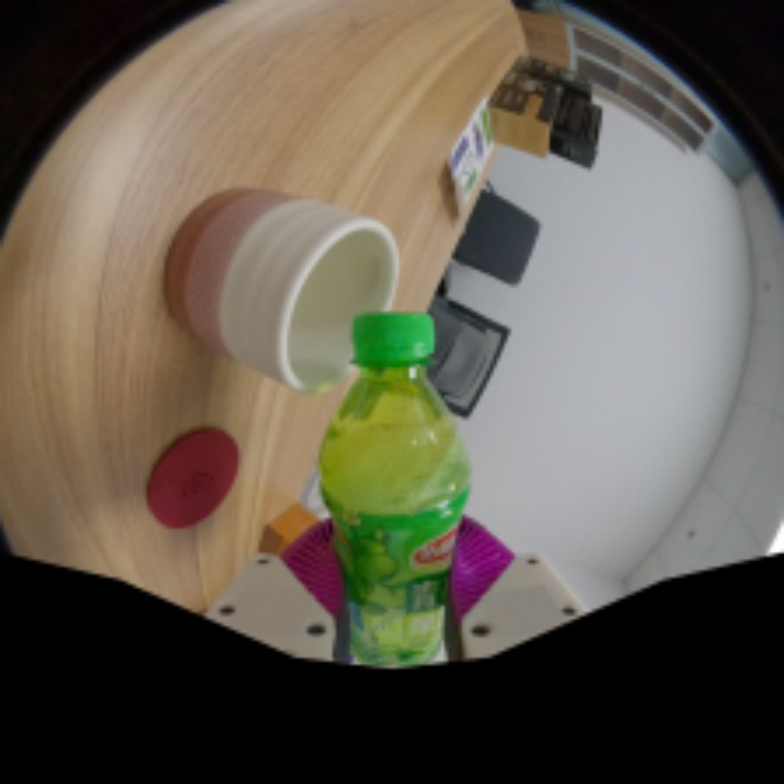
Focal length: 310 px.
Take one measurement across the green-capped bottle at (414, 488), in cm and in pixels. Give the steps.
True span ≈ 4.5 cm
Opposite edges: (323, 488), (467, 488)
Apparent span = 467 - 323 = 144 px
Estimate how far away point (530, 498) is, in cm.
155.0
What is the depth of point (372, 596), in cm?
9.8
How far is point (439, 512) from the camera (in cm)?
8.6
